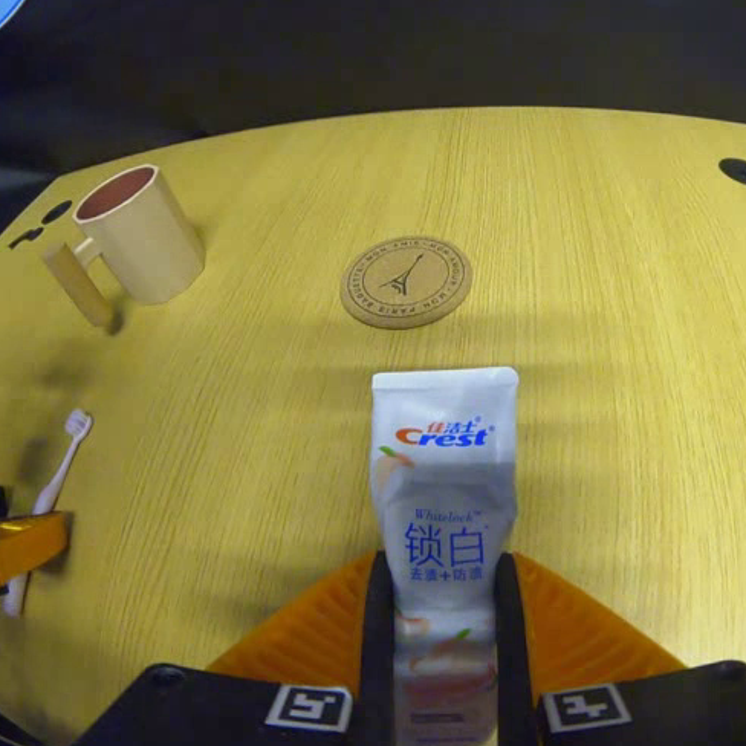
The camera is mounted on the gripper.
(1) What is the true 3D distance from the cup at 129,217 to the round coaster at 408,278, in millimetres?
Solution: roughly 211 millimeters
(2) Order the white toothpaste tube and the round coaster by distance to the camera: which is closest?
Solution: the white toothpaste tube
(3) How broad is the round coaster, in millimetres?
Solution: roughly 88 millimeters
(4) How far apart, point to point, are the white toothpaste tube at 442,411 and the toothbrush at 75,419, in millimetres?
Solution: roughly 286 millimeters
